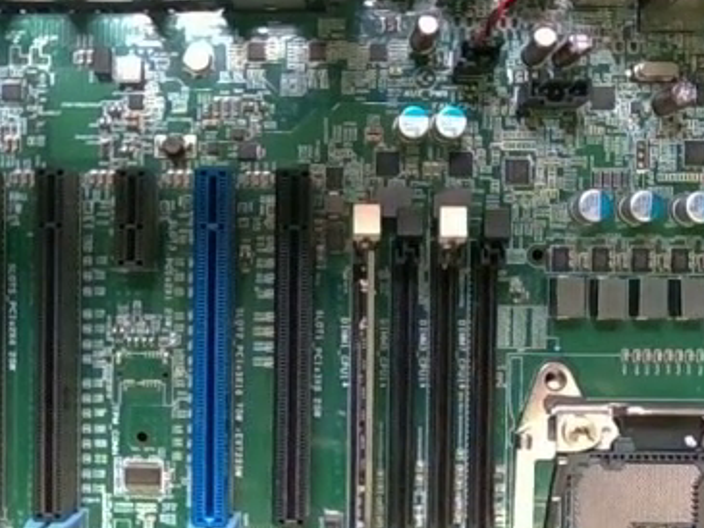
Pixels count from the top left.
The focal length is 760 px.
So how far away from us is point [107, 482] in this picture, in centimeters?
19.5 cm, roughly.
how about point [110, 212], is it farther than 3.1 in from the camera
Yep.
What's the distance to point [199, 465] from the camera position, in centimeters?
Maybe 18.8 cm.
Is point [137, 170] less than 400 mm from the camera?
Yep.
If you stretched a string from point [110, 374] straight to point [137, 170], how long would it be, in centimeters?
About 5.4 cm, straight-line.
